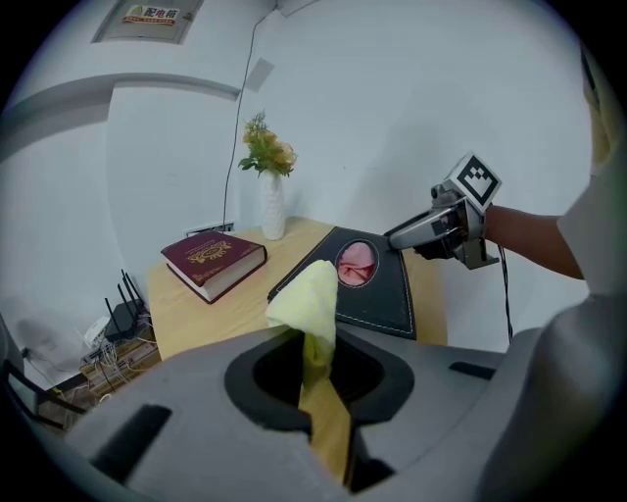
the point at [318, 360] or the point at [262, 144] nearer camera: The point at [318, 360].
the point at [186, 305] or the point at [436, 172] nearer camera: The point at [186, 305].
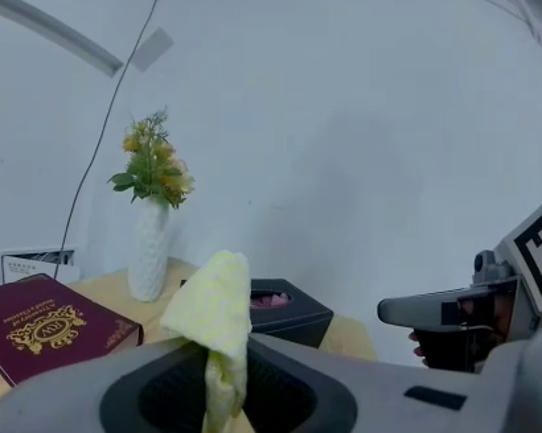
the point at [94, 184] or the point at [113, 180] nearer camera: The point at [113, 180].
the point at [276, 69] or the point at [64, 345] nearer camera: The point at [64, 345].
